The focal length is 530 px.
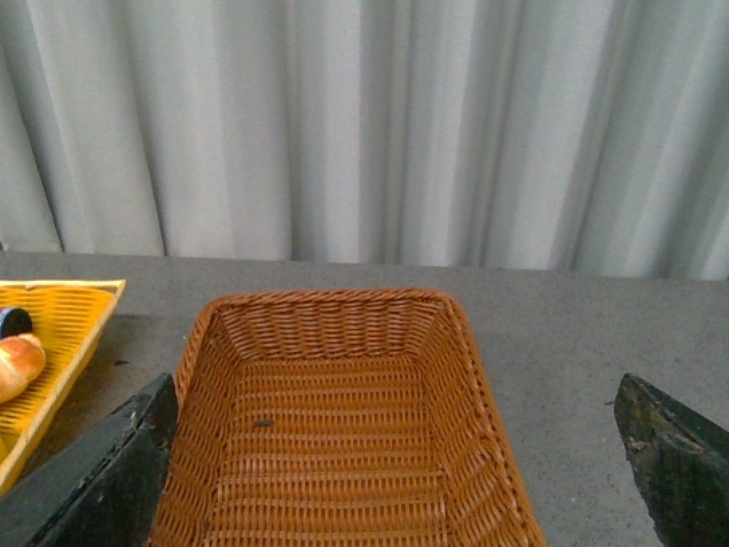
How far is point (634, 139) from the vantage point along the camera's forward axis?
632 millimetres

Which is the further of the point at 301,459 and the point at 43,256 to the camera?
the point at 43,256

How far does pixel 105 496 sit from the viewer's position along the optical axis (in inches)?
2.86

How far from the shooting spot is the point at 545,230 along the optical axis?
0.68 meters

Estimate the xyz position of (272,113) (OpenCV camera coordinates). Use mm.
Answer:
(-106, -183, 602)

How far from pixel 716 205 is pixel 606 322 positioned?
0.22m

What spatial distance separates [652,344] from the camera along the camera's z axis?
1.846 ft

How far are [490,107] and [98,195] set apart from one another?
1.589ft

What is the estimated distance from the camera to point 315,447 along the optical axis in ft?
1.38

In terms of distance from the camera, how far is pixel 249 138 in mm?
606

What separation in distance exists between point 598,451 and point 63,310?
0.52 metres

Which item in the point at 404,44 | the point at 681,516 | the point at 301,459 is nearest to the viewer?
the point at 681,516

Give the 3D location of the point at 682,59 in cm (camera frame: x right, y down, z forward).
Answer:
(33.5, -22.6, 56.8)

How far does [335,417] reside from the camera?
0.45m

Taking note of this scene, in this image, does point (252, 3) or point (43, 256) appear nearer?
point (252, 3)

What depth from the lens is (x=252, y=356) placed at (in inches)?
19.89

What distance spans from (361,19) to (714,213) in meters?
0.48

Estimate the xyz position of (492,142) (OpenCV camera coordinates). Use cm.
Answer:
(15.5, -15.9, 65.0)

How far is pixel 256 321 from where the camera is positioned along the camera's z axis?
1.639 ft

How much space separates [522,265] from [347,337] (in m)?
0.30

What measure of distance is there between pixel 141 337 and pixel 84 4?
347mm

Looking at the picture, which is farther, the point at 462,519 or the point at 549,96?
the point at 549,96

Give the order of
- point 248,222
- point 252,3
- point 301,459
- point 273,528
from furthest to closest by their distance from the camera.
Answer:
point 248,222 > point 252,3 > point 301,459 > point 273,528
